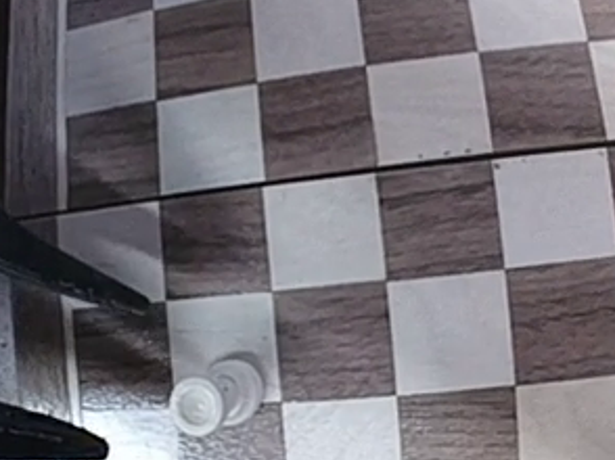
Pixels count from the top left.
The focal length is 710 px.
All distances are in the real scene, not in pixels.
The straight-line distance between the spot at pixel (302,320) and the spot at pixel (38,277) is 71mm.
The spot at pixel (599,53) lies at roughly 176mm from the camera.
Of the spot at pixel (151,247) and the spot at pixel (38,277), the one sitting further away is the spot at pixel (151,247).
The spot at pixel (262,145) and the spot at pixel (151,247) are 42mm apart.
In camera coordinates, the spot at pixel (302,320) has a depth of 186mm.
